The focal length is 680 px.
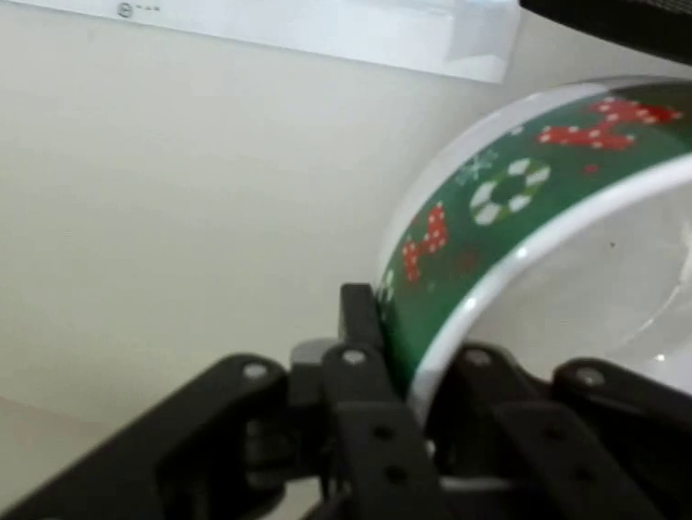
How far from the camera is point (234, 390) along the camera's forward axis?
0.114m

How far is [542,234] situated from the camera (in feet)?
0.396

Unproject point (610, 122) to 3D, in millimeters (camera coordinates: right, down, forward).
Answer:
(50, -26, 137)

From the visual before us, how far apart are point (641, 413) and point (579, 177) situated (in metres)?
0.041

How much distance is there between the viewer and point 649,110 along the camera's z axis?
13.8 centimetres

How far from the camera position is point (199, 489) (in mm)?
102

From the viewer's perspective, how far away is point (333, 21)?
1001 millimetres

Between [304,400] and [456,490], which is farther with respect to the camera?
[304,400]

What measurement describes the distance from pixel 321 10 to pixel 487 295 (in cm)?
95.0

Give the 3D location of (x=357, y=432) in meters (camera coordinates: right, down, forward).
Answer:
(0.001, 0.025, 0.098)

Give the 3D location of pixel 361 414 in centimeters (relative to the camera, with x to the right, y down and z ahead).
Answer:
(0.2, 2.3, 10.3)

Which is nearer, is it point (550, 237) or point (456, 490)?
point (456, 490)

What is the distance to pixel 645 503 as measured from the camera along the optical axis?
0.088 meters

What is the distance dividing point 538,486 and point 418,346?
0.041 metres

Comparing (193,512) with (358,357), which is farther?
(358,357)

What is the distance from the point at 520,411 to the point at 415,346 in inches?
1.10

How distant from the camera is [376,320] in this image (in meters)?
0.148

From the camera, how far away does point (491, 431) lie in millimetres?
109

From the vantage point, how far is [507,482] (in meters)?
0.102

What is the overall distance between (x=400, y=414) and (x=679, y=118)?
7.6cm

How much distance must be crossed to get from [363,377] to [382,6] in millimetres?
944
